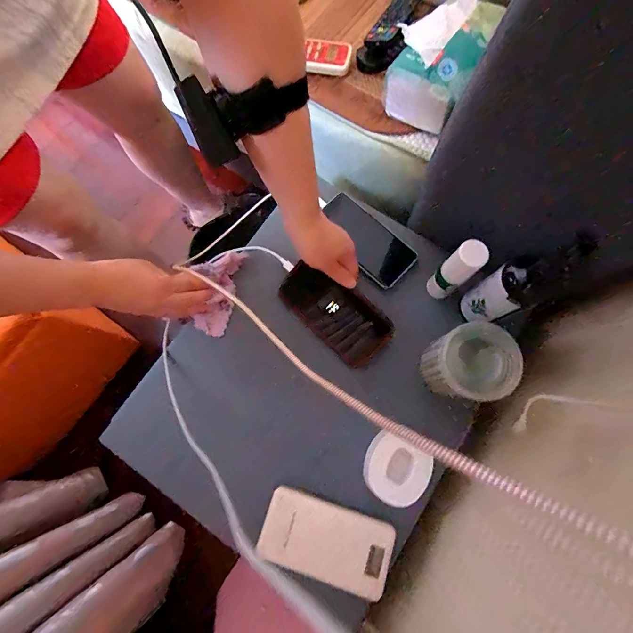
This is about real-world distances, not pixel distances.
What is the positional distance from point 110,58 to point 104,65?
0.045ft

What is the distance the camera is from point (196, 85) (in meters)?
0.284

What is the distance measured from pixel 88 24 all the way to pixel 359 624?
32.43 inches

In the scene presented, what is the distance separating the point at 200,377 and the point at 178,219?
80.2 centimetres

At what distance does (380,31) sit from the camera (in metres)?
0.514

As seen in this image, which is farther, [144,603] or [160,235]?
[160,235]

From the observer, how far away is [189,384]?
47.2cm

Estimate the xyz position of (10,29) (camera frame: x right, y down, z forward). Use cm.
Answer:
(-35.2, -33.0, 38.4)

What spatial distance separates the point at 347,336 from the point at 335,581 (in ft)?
0.962

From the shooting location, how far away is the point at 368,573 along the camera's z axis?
15.31 inches

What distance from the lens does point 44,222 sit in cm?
50.1

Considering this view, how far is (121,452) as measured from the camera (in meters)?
0.451

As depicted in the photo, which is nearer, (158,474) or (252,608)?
(158,474)

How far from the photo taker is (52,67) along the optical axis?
0.424 meters

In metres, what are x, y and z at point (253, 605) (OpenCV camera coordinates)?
(-0.136, 0.623, 0.719)

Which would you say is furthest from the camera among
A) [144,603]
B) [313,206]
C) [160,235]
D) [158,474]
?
[160,235]

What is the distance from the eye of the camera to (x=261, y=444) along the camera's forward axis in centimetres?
46.2

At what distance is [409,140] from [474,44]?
13.2cm

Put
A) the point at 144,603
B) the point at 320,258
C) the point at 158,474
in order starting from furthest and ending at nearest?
the point at 144,603 → the point at 158,474 → the point at 320,258

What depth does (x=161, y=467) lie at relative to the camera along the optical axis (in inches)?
18.15

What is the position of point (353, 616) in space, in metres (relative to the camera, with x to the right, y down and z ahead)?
(0.043, 0.349, 0.388)

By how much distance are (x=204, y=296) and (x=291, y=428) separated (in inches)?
8.82
